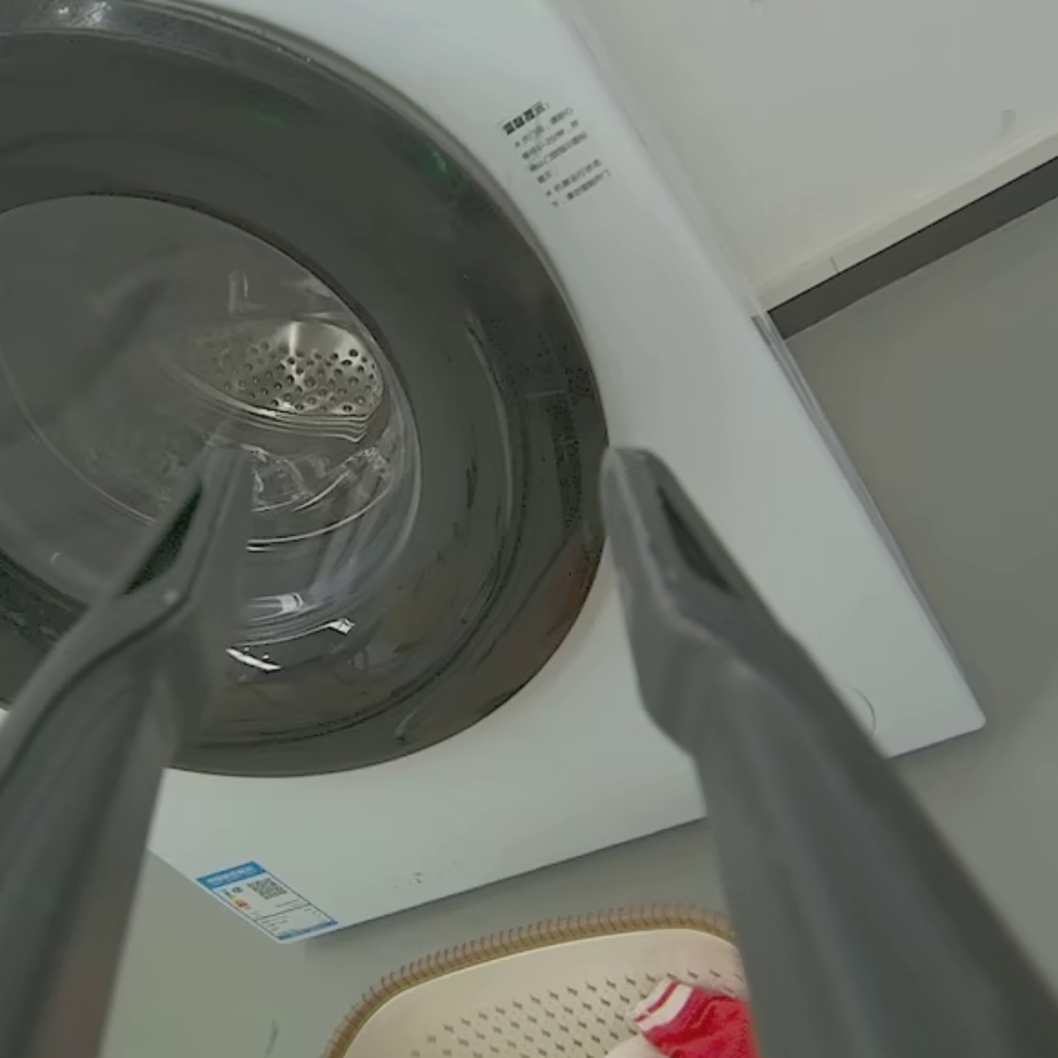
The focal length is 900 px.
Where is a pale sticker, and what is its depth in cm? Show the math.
Location: (544, 131)
Endpoints: (531, 106), (583, 194)
Size in pixels = √((583 − 531)² + (194 − 106)²) = 102 px
Actual size ≈ 4.5 cm
Depth = focal length × actual size / size in pixels = 900 × 4.5 / 102 = 39.7 cm
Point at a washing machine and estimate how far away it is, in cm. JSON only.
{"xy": [51, 140], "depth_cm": 40.0}
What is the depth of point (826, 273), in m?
1.02
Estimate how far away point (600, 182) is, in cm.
40.5
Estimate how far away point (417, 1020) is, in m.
0.56
